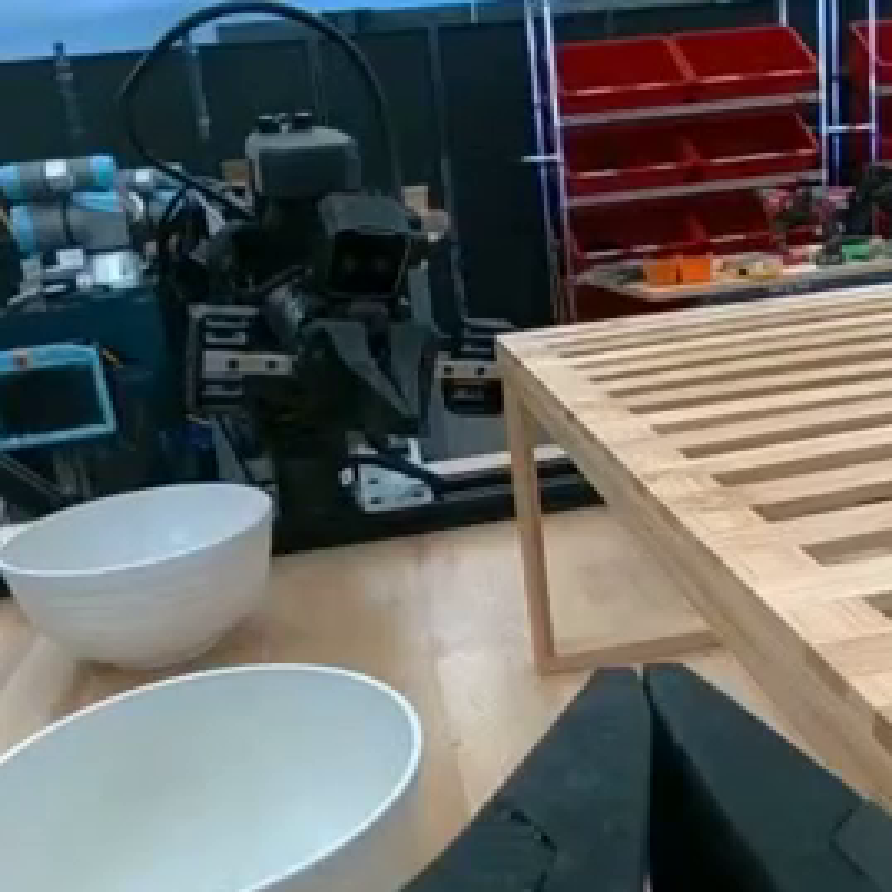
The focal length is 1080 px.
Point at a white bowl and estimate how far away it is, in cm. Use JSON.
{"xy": [137, 568], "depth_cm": 52.7}
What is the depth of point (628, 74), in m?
3.538
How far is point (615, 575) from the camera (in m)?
0.656
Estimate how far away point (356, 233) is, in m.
0.570
